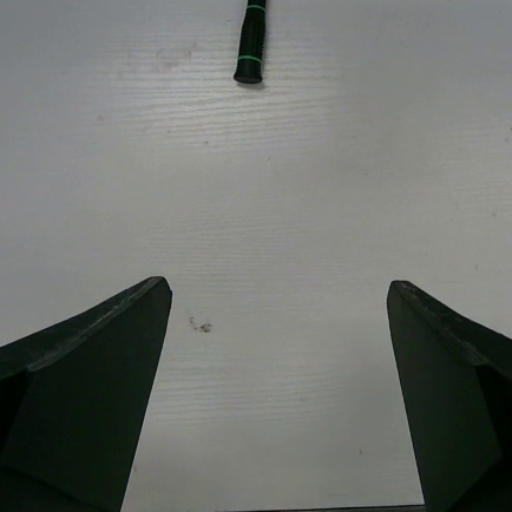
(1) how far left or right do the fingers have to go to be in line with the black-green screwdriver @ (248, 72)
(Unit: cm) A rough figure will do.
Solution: 3 centimeters left
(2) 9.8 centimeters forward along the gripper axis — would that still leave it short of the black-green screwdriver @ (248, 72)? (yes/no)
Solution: Yes
